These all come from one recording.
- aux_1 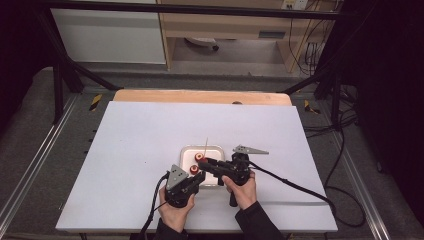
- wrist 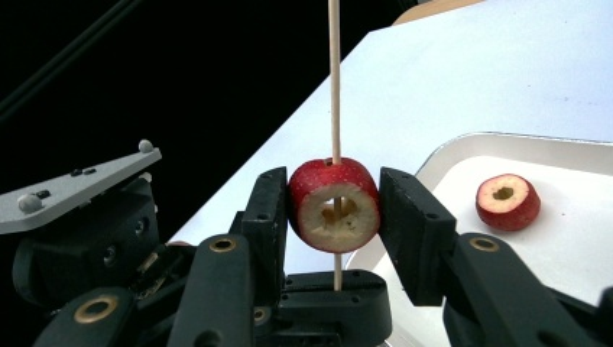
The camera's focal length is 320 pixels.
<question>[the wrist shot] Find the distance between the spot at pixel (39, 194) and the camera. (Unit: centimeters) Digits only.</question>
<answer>11.3</answer>
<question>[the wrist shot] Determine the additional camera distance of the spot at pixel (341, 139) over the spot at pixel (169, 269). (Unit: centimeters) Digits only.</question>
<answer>23.5</answer>
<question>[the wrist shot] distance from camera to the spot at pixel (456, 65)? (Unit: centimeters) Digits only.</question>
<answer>32.8</answer>
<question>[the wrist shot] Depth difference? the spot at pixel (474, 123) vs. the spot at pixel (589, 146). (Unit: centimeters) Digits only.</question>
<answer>8.9</answer>
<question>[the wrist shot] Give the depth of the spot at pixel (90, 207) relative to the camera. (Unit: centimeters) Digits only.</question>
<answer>12.9</answer>
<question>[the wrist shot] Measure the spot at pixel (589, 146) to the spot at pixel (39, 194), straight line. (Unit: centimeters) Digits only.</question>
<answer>25.3</answer>
